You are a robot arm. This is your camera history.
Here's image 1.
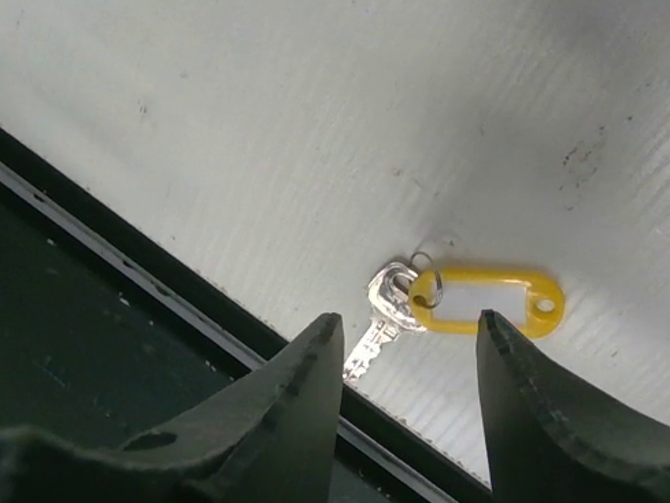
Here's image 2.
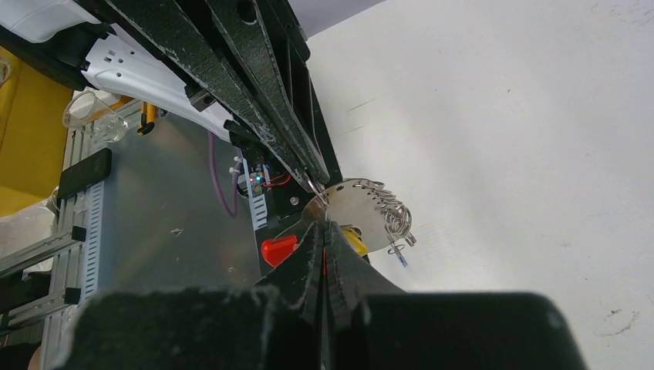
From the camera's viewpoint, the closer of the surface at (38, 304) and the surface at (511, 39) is the surface at (511, 39).
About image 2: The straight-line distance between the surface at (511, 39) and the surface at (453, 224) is 30.9 centimetres.
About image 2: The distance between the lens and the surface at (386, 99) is 54.2 centimetres.
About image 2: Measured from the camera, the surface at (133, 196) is 65.7 centimetres away.
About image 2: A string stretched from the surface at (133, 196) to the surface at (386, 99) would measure 52.1 centimetres.
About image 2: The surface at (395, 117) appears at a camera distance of 52.3 centimetres.
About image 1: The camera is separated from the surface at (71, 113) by 22.6 centimetres.
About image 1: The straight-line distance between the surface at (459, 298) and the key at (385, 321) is 2.9 centimetres.
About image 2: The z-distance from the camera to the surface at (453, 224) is 43.4 centimetres.
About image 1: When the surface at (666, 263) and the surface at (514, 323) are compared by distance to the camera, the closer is the surface at (666, 263).
